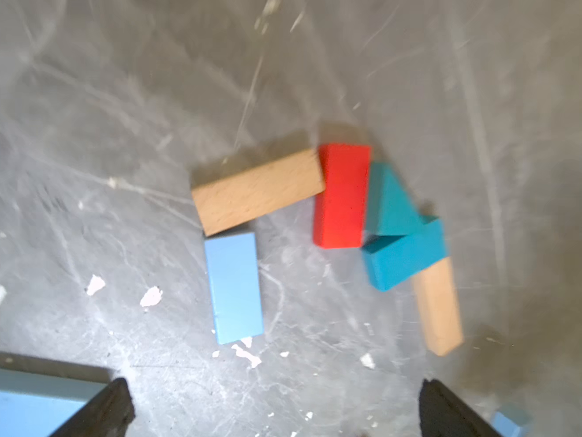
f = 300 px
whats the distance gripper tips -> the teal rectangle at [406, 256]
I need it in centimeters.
~14.9 centimeters.
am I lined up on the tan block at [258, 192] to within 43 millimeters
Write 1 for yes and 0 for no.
1
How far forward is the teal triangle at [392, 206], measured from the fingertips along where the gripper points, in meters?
~0.103 meters.
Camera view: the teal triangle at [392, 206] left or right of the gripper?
Right.
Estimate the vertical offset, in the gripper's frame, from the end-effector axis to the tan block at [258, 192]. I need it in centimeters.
Up by 3.1 centimeters.
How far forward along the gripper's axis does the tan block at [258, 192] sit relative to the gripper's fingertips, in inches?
~3.7 inches.
